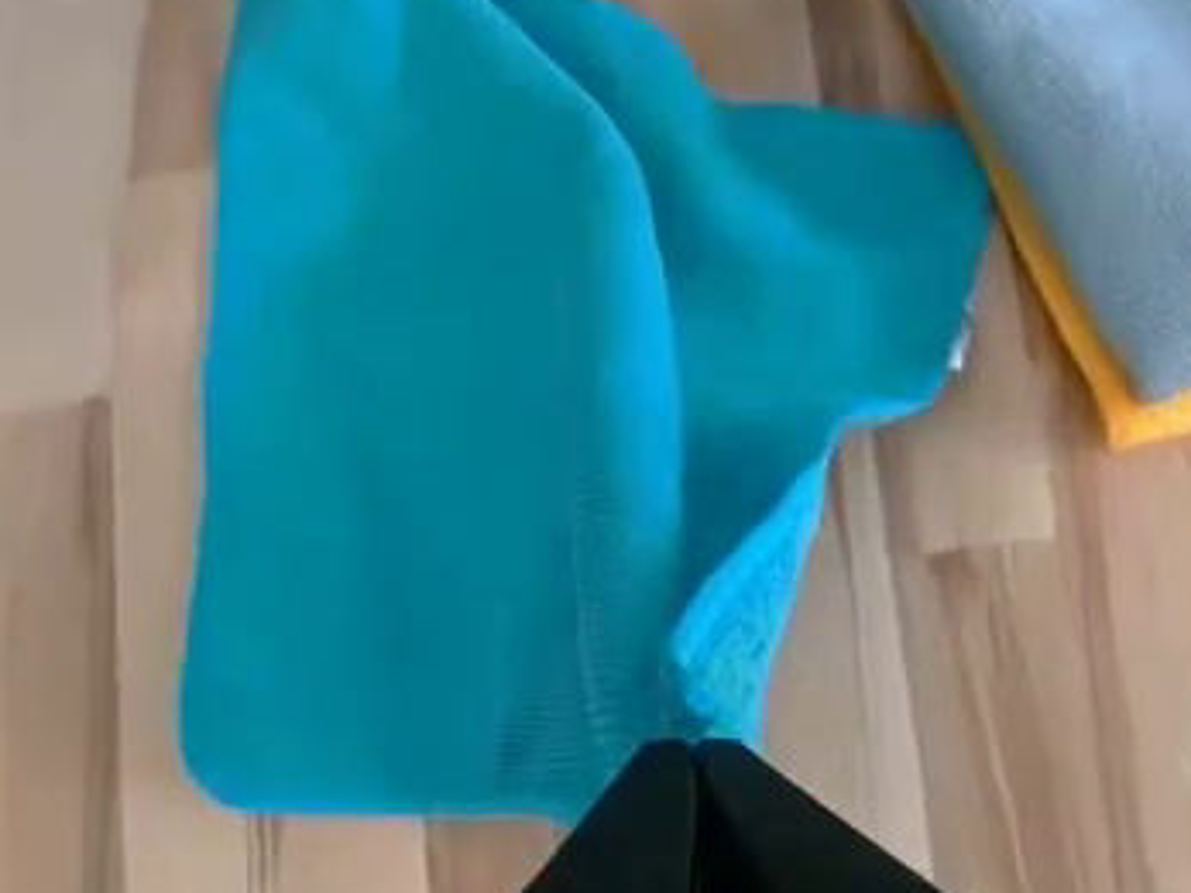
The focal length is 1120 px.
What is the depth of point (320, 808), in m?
0.300
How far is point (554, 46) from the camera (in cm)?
31.4
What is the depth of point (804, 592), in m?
0.295
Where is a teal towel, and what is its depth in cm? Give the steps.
Pixel: (739, 283)
Endpoints: (206, 382), (842, 427)
Size in pixels = sqrt((842 - 206)^2 + (427 - 382)^2) = 638 px
Real size: about 18.1 cm
Depth = focal length * real size / size in pixels = 1120 * 18.1 / 638 = 31.8 cm
